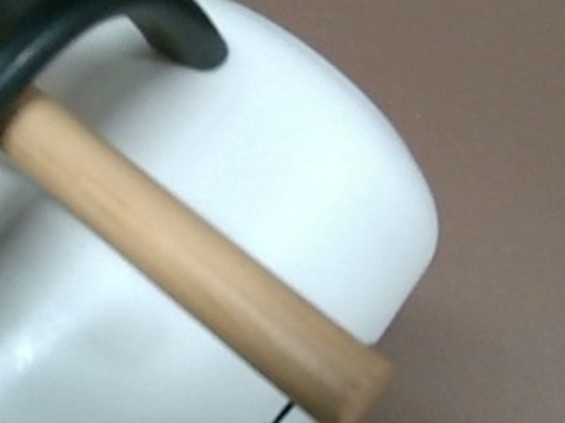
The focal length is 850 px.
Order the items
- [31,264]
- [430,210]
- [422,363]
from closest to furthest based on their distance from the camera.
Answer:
[31,264], [430,210], [422,363]

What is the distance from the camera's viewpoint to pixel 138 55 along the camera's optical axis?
0.450 ft

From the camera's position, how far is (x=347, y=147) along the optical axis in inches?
5.57

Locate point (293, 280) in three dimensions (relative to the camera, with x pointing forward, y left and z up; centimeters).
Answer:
(13.5, -0.2, -1.1)

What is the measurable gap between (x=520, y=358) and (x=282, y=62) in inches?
13.09

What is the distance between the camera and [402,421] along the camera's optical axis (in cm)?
42.3

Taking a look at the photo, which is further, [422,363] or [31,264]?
[422,363]

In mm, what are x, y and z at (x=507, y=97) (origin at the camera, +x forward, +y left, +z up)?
(455, -121, 62)

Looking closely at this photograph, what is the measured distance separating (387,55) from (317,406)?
1.252 feet

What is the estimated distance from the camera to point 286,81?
140mm

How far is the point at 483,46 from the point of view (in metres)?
0.458

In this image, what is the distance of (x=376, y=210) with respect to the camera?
14.4 cm

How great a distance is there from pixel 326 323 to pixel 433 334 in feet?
1.158

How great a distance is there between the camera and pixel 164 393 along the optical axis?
5.04 inches

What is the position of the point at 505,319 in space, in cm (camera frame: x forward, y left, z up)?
(43.7, -11.4, -5.5)

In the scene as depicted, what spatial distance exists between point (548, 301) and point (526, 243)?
0.032 meters

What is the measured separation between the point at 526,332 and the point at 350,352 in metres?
0.372

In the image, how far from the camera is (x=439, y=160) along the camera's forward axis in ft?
1.462

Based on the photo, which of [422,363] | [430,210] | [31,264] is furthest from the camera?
[422,363]

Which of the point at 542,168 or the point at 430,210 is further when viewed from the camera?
the point at 542,168

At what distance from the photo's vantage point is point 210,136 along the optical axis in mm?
134

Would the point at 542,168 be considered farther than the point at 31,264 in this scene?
Yes

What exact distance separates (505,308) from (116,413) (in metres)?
0.342
